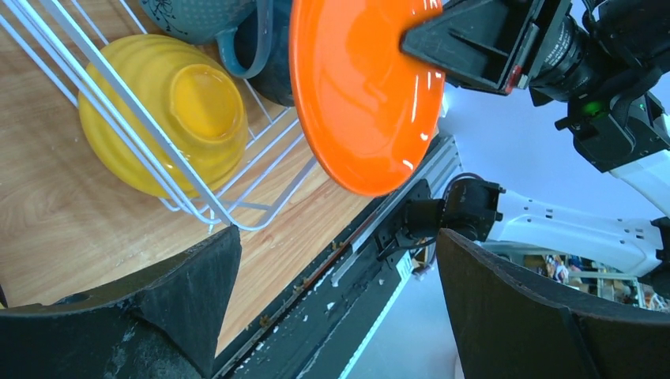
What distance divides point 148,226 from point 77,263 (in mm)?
52

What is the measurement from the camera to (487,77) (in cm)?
24.7

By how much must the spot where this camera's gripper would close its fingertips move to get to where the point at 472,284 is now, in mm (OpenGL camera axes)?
(43, -12, 41)

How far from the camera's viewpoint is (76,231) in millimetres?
233

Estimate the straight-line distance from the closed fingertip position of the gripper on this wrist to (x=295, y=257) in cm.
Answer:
25.0

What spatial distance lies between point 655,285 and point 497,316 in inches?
19.12

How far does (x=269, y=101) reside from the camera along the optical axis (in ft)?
1.228

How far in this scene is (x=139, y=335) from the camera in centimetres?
7.3

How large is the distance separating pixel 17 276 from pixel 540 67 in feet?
1.226

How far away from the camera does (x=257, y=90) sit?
336 mm

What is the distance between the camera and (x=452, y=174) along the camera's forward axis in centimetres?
77.5

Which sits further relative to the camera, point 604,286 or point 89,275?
point 604,286

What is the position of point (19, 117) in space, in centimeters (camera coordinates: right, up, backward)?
(-20.6, 4.8, -21.6)

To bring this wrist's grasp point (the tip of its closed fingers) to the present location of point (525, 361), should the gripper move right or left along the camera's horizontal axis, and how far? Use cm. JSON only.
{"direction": "right", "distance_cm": 4.4}

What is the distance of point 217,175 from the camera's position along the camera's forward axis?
0.263 m

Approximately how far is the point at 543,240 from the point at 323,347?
0.325 m

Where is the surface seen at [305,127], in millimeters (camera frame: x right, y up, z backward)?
(-16, 29, -152)

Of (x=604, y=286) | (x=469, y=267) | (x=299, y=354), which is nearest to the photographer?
(x=469, y=267)

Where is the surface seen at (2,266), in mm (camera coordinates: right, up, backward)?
(-204, -44, -204)

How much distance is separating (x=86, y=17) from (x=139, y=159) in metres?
0.125

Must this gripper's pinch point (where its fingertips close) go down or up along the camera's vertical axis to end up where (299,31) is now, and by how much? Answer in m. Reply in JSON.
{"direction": "up", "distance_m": 0.084}

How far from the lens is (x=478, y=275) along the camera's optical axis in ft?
0.339

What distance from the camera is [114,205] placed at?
9.95 inches

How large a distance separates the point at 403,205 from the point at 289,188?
1.168 ft

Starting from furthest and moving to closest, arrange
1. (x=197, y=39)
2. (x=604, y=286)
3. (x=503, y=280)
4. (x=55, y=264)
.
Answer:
(x=604, y=286) > (x=197, y=39) > (x=55, y=264) > (x=503, y=280)

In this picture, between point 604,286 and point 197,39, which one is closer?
point 197,39
